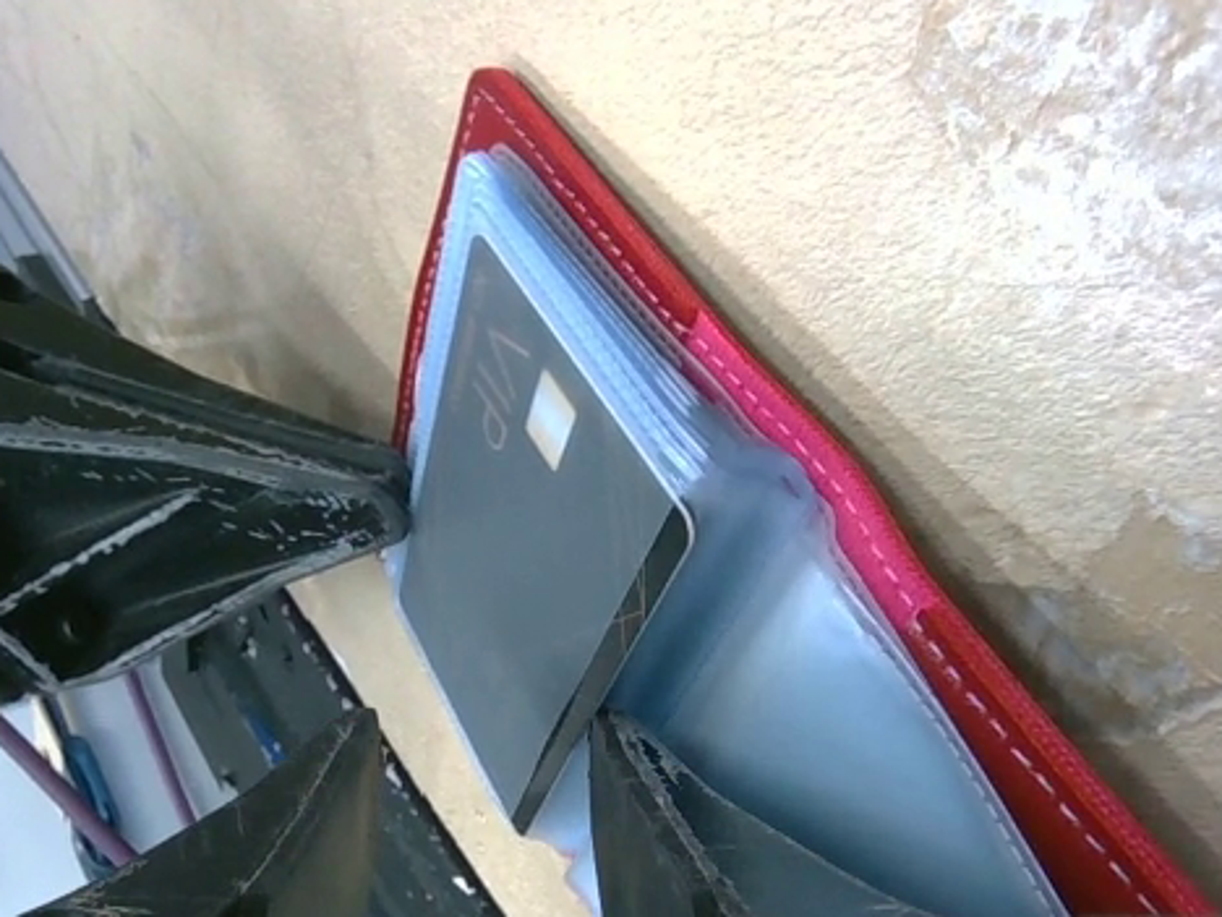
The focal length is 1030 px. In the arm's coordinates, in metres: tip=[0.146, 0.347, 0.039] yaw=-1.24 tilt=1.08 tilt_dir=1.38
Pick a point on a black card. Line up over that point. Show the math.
Black card: at (552, 539)
Where the gripper would land: (547, 710)
Gap right in the image ≈ 0.003 m
Gap up in the image ≈ 0.028 m
Image right, in the arm's axes = (cos(yaw), sin(yaw)) = (cos(-1.24), sin(-1.24)) = (0.325, -0.946)
Image up, in the arm's axes = (-sin(yaw), cos(yaw)) = (0.946, 0.325)
Move = gap right * image right + gap up * image up = 0.003 * (0.325, -0.946) + 0.028 * (0.946, 0.325) = (0.027, 0.006) m
Target = tip + move = (0.146, 0.347) + (0.027, 0.006) = (0.173, 0.353) m
Distance to move = sqrt(0.027^2 + 0.006^2) = 0.028 m
Already lined up (within 0.02 m)? 0.028 >= 0.02, so no
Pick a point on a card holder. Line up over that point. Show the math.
Card holder: at (860, 594)
Where the gripper would land: (547, 710)
Gap right in the image ≈ 0.047 m
Gap up in the image ≈ 0.035 m
Image right, in the arm's axes = (cos(yaw), sin(yaw)) = (cos(-1.24), sin(-1.24)) = (0.325, -0.946)
Image up, in the arm's axes = (-sin(yaw), cos(yaw)) = (0.946, 0.325)
Move = gap right * image right + gap up * image up = 0.047 * (0.325, -0.946) + 0.035 * (0.946, 0.325) = (0.048, -0.033) m
Target = tip + move = (0.146, 0.347) + (0.048, -0.033) = (0.194, 0.314) m
Distance to move = sqrt(0.048^2 + (-0.033)^2) = 0.058 m
Already lined up (within 0.02 m)? 0.058 >= 0.02, so no
